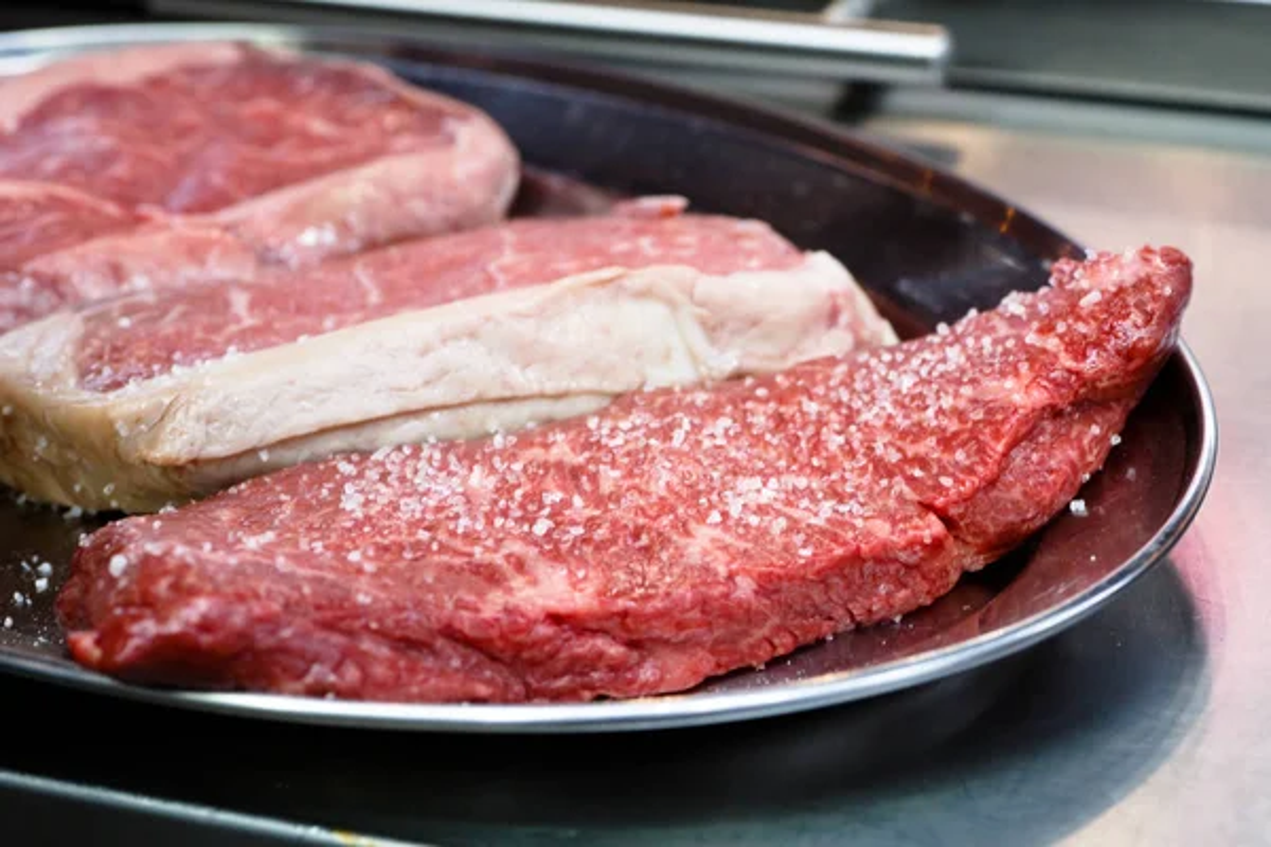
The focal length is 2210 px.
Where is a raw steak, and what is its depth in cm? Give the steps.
Position in the image: (645, 519)
Edges: (77, 655), (1153, 375)
Span in the image = sqrt((1153 - 77)^2 + (655 - 375)^2) = 1112 px
True span ≈ 20.5 cm
Distance = focal length * true span / span in the image = 2210 * 20.5 / 1112 = 40.7 cm
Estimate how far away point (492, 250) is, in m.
0.50
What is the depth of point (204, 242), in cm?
51.2
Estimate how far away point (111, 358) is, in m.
0.45
